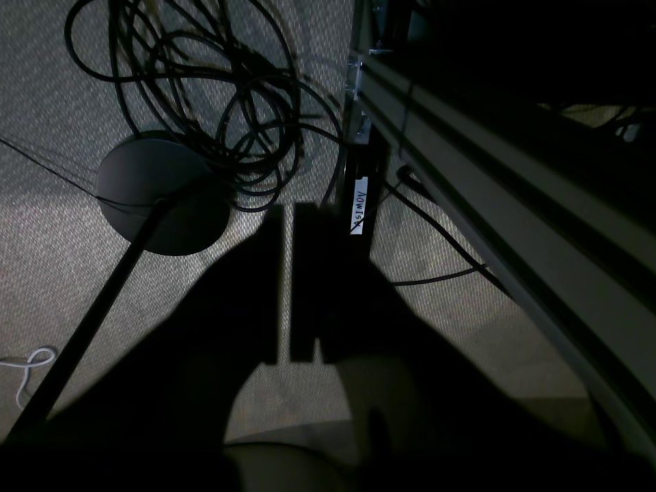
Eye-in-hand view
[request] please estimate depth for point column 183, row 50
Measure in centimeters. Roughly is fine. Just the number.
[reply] 42
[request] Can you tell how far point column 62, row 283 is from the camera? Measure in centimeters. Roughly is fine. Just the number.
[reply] 56
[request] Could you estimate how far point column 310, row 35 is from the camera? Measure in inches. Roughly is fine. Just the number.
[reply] 16
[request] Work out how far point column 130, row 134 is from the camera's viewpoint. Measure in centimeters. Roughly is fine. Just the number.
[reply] 46
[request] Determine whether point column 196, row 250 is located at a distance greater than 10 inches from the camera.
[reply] yep
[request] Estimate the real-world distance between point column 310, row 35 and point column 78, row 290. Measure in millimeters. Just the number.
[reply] 514
